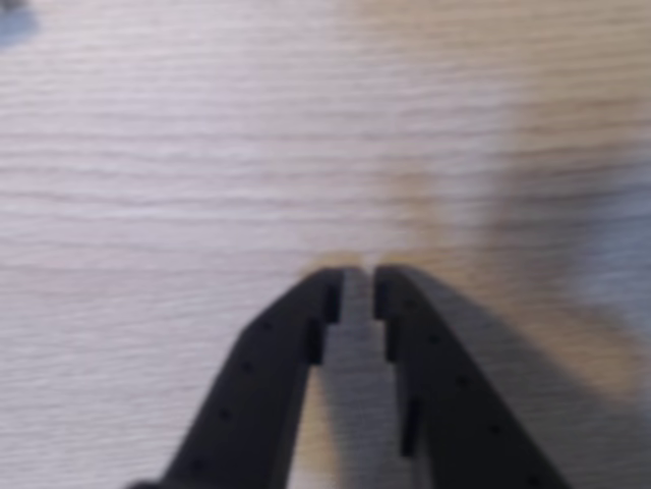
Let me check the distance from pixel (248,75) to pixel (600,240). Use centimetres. 11.6 cm
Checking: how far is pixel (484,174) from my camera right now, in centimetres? 10.4 cm
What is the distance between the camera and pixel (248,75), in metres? 0.099 m
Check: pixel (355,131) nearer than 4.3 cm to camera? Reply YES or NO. NO
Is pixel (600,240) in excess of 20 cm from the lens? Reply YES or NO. NO
